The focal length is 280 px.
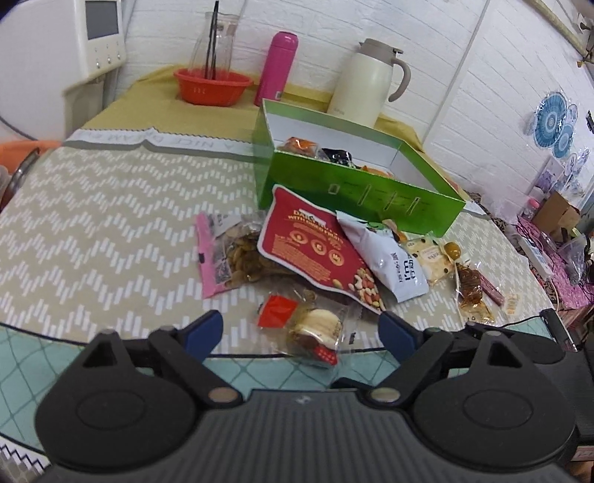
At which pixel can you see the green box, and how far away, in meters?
(356, 190), 0.292 meters

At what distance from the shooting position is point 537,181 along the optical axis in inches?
42.27

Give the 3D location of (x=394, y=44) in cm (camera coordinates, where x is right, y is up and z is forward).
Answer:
(24.7, 57.0, 59.4)

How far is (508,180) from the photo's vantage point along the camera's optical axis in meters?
1.031

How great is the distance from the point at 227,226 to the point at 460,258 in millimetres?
318

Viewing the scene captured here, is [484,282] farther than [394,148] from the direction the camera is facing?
No

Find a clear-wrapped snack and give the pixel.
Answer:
(316,331)

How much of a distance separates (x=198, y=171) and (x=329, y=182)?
158mm

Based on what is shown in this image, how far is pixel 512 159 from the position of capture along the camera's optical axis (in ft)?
3.107

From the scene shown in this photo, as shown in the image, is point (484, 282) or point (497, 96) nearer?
point (484, 282)

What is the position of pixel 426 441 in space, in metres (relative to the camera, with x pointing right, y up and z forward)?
(0.025, -0.040, 0.043)

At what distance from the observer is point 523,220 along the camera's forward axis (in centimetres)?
110.5

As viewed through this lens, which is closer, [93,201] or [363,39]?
[93,201]

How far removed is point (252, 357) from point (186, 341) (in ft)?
0.260

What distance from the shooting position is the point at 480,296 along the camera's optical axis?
276mm

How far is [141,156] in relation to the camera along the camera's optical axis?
0.960 feet

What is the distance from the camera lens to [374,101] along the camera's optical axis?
0.604 metres

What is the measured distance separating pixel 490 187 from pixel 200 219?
1.088 m

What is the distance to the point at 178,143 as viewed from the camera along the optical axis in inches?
13.55
